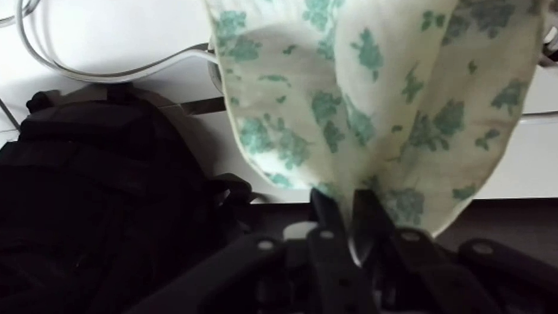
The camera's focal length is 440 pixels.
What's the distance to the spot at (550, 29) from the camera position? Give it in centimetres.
37.5 cm
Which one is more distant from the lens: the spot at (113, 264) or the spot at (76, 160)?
The spot at (76, 160)
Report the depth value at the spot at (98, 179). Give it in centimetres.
52.9 cm
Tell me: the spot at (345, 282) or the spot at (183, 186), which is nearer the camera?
The spot at (345, 282)
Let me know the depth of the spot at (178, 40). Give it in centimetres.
50.8 cm
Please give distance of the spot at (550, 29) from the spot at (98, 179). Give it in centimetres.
49.3 cm
